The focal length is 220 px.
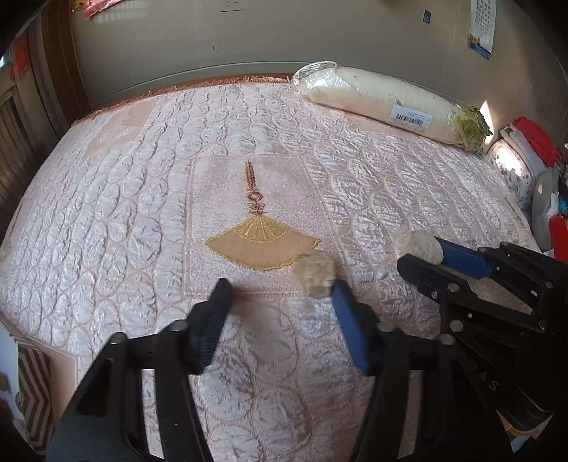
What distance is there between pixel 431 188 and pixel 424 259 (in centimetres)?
11.4

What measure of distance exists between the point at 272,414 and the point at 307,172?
185 mm

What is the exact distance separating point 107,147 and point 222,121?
16.8cm

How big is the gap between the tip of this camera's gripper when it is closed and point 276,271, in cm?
1.2

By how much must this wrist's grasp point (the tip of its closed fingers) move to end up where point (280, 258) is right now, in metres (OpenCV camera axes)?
(0.000, -0.018, 0.011)

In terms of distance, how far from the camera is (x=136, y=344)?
67 millimetres

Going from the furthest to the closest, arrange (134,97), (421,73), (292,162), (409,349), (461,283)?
(421,73)
(134,97)
(292,162)
(461,283)
(409,349)

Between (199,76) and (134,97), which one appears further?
(199,76)

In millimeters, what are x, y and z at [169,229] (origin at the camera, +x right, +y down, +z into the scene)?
(-84, -3, 149)

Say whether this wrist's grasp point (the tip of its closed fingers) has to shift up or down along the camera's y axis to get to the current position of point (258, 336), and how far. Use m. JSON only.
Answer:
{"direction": "down", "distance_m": 0.024}

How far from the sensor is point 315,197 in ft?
0.569

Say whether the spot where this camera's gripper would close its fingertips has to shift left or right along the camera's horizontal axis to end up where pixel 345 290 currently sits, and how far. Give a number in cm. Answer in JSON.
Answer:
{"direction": "right", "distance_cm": 3.4}

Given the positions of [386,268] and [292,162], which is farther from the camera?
[292,162]

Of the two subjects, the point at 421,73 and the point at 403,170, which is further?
the point at 421,73

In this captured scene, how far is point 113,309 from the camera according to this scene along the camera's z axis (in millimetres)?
110

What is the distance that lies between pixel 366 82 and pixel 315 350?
29.1cm

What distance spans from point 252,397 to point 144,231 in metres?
0.138

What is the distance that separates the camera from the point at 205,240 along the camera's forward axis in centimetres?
14.6

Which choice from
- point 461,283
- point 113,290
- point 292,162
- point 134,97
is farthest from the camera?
point 134,97

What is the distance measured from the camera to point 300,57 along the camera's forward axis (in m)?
0.451

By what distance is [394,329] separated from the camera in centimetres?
7.4

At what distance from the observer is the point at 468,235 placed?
162mm

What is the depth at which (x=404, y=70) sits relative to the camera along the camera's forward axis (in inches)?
18.73

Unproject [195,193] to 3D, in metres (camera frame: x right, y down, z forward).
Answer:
(-0.070, -0.032, 0.169)

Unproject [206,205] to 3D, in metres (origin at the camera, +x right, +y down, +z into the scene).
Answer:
(-0.058, -0.021, 0.163)

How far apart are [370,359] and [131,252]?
0.163 m

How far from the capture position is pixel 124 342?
6.2cm
